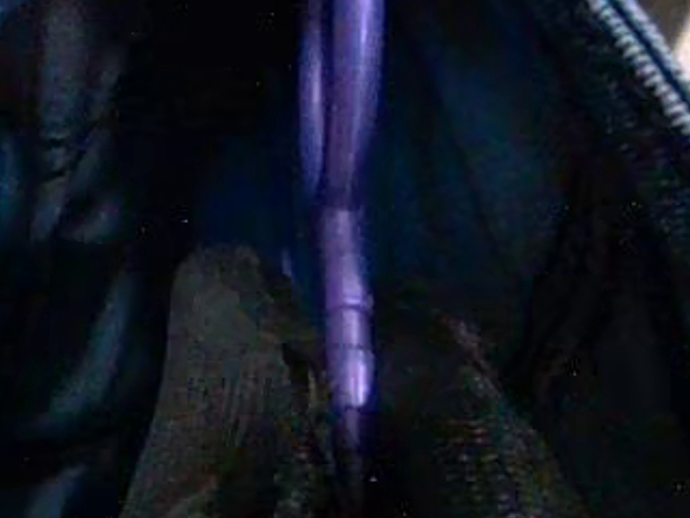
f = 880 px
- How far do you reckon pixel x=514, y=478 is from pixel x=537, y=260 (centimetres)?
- 5.2 cm
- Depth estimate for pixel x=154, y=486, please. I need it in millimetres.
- 63 mm
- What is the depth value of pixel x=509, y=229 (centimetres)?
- 11.2 cm
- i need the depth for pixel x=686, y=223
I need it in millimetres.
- 80 mm
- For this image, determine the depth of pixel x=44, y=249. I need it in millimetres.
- 126 mm
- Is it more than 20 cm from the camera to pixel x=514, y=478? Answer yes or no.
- No
